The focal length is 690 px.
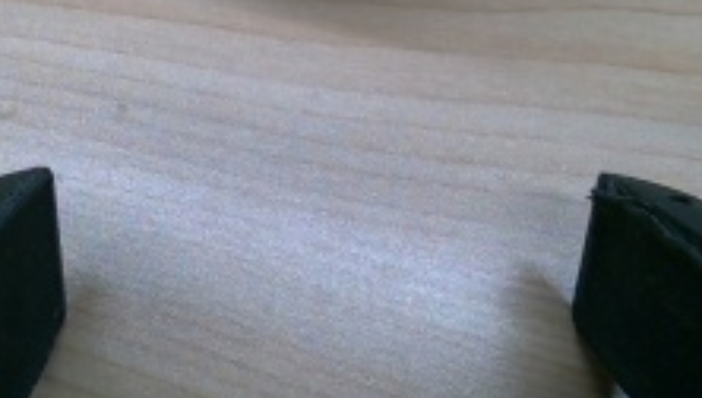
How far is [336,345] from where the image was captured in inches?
3.97

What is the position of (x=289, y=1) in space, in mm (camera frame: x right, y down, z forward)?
(-12, -37, 129)

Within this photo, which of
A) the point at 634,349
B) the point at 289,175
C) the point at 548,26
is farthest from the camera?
the point at 548,26

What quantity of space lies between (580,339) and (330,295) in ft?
0.121

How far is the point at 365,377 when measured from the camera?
99 mm

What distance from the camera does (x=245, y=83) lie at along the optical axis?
0.392 feet

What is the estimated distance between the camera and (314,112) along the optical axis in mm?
118

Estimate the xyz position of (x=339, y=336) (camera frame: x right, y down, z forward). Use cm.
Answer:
(-0.2, 2.0, 10.1)

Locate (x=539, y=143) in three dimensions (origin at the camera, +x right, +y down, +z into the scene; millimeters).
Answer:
(31, -9, 121)

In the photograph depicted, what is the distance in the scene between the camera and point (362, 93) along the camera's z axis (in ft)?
0.398

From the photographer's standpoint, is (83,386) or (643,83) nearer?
(83,386)

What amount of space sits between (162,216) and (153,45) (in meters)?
0.034

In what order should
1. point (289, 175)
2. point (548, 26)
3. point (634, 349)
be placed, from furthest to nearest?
point (548, 26) → point (289, 175) → point (634, 349)

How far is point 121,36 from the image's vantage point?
0.398 feet

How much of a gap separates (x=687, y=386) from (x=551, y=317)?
3.1cm

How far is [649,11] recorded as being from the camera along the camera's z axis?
137 mm

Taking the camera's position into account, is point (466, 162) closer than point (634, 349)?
No

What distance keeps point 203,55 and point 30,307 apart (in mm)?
61

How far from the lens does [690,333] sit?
76 millimetres

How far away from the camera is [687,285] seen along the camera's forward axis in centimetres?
7.6

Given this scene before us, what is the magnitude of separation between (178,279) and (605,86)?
0.082 meters

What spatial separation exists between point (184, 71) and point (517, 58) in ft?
0.196

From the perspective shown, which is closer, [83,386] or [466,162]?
[83,386]
